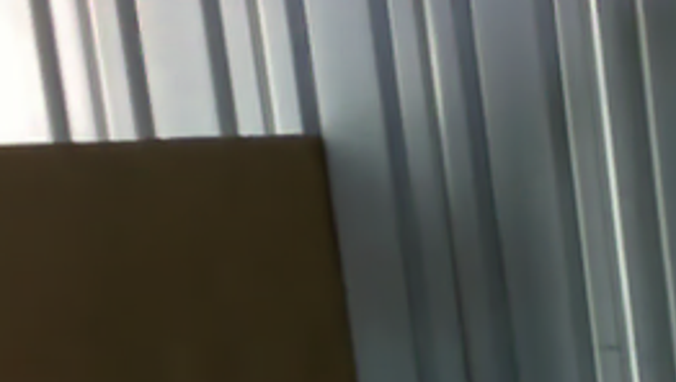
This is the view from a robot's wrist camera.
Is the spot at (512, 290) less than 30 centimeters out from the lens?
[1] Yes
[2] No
2
